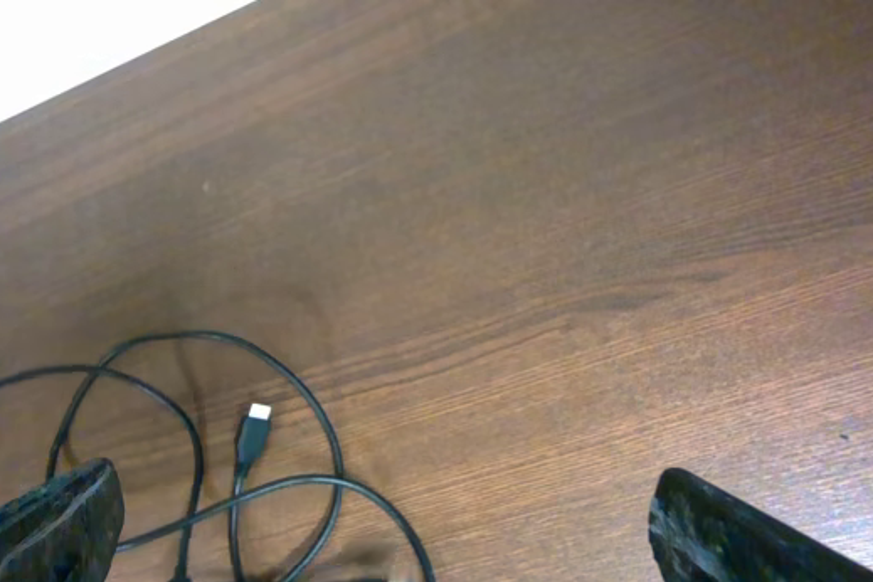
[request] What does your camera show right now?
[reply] A coiled black cable with a small connector lies on a brown wood-grain surface, with dark gripper fingers at the lower left and lower right edges.
[request] You're trying to reach the point seen at x=256, y=426. Move left or right?
[reply] To grasp the point seen at x=256, y=426, the jaws have to slide left.
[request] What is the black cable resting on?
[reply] The cable is resting on a brown wood-grain surface.
[request] Along the approach axis only, how far from the fingertips to the point seen at x=256, y=426?
[reply] The fingertips would draw even with the point seen at x=256, y=426 after a forward move of 247 mm.
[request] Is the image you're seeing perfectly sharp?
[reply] No, it looks somewhat soft and grainy, though the main shapes are still clear.
